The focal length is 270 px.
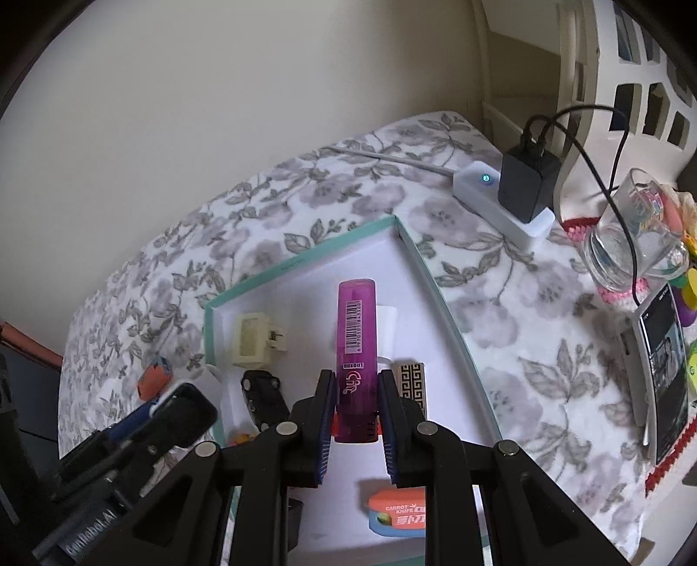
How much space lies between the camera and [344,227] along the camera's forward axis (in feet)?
1.011

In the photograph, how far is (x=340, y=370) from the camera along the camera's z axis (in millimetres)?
117

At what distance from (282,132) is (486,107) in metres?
0.372

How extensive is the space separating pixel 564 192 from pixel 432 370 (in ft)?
0.819

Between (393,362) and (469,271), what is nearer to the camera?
(393,362)

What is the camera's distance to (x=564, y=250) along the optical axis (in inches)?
8.34

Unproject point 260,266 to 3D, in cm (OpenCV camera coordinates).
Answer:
(-10.8, -2.1, 31.9)

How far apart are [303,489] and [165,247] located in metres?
0.487

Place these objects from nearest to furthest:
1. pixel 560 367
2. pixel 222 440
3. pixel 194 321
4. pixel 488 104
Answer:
pixel 560 367 < pixel 222 440 < pixel 194 321 < pixel 488 104

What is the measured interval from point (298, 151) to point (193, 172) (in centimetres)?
20.1

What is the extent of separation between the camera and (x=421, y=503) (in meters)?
0.134

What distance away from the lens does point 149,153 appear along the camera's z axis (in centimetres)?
34.7

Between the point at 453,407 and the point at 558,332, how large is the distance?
0.117 meters

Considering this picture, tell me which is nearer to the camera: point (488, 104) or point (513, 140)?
point (513, 140)

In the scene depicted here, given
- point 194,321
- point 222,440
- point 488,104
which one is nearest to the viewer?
point 222,440

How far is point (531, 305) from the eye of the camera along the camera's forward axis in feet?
0.658

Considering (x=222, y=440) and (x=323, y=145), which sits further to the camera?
(x=323, y=145)

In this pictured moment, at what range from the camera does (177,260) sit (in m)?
0.386

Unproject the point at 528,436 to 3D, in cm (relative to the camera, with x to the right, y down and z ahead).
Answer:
(14.2, 11.7, 14.9)

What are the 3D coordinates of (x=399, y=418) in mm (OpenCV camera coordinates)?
(17, 46, 81)

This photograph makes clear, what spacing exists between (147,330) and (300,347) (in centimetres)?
29.7

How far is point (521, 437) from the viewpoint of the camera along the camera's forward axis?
15.1cm

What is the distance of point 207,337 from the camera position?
257mm
